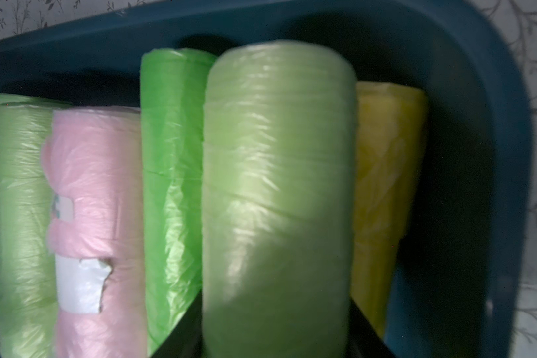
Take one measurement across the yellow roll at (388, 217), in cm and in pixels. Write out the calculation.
Real span ~ 9.8 cm
Edges: (385, 324), (392, 83)
Span in pixels = sqrt((392 - 385)**2 + (324 - 83)**2) = 241 px
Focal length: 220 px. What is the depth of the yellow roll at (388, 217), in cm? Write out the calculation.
Depth = focal length * real span / span in pixels = 220 * 9.8 / 241 = 8.9 cm
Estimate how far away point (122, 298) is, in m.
0.099
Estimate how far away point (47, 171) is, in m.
0.100
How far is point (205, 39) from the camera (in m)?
0.101
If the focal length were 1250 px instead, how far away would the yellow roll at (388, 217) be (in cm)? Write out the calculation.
Depth = focal length * real span / span in pixels = 1250 * 9.8 / 241 = 50.8 cm
